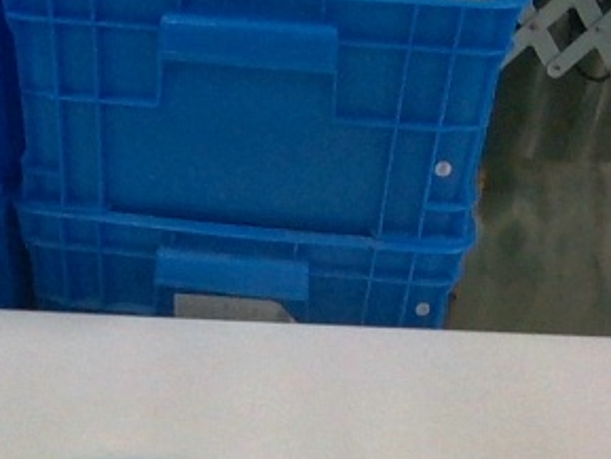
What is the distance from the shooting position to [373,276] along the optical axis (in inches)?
23.04

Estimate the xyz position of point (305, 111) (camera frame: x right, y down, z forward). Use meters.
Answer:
(-0.002, -0.072, 0.534)

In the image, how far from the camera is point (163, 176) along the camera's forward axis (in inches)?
21.75

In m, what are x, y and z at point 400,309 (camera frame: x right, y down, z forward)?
(0.065, 0.057, 0.601)

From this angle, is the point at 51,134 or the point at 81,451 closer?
the point at 81,451

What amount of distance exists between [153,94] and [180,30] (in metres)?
0.049

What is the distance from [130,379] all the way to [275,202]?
15.4 cm

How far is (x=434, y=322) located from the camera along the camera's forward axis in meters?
0.612

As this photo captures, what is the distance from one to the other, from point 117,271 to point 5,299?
3.33 inches

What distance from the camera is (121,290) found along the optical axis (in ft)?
1.939

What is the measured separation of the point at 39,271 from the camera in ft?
1.923

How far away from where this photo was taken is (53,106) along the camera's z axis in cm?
53.0

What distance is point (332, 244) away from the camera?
1.864 ft

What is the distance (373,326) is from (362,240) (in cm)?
7.2

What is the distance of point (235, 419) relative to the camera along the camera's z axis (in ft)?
1.549

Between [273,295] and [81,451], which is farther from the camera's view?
[273,295]

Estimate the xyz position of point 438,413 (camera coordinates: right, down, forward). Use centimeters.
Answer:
(7.6, 10.8, 49.6)

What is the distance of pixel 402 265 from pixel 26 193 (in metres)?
0.258

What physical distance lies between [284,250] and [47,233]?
163mm

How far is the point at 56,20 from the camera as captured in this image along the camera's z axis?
1.649 feet

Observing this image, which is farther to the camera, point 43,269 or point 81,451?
point 43,269
